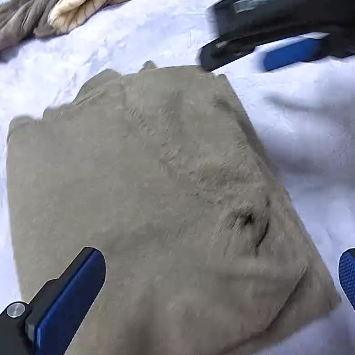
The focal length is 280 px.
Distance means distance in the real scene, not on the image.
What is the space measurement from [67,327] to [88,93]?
247mm

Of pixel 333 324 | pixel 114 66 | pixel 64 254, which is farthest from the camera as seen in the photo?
pixel 114 66

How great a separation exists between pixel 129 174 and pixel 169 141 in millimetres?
41

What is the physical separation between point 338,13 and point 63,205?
22.1 cm

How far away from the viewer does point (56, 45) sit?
1.345 feet

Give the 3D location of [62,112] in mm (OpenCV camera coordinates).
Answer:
(-123, -66, 276)

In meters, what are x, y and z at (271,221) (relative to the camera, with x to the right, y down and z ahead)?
(0.063, 0.030, 0.183)

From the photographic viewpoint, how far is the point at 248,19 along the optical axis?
0.101 metres

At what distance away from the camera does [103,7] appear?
0.436 metres

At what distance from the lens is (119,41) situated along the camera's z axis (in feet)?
1.105

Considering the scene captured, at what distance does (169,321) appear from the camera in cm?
16.6

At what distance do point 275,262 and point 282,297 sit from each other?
2.4 cm

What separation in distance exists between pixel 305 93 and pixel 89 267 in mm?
243

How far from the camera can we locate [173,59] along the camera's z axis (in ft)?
1.000

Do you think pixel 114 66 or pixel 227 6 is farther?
pixel 114 66

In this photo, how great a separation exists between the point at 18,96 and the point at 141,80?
0.237m

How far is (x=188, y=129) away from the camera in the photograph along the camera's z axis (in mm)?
224

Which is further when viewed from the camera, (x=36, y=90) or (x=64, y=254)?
(x=36, y=90)

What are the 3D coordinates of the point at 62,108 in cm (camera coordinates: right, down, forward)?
(-12.5, -7.1, 28.1)

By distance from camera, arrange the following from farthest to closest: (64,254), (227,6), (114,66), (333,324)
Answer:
1. (114,66)
2. (64,254)
3. (333,324)
4. (227,6)

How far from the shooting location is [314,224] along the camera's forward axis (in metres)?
0.185

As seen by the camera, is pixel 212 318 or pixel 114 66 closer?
pixel 212 318

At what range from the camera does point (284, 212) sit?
0.186 metres
